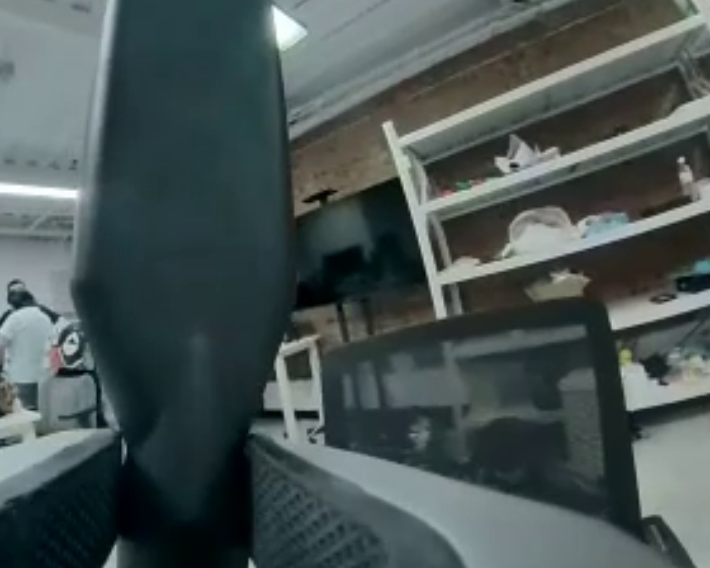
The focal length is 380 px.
Between the spot at (x=389, y=264) and the spot at (x=16, y=262), the greater distance from the camera belongs to the spot at (x=16, y=262).
The range from the camera to the spot at (x=34, y=153) is 2.7 m.
The spot at (x=19, y=161) lies at roughly 2.7 m from the camera.
Judging by eye, the spot at (x=488, y=92) is 2.9 m from the camera.
The spot at (x=358, y=196) has a depth from the camera of 2.9 m.
The spot at (x=379, y=254) sits 2.9 m from the camera.
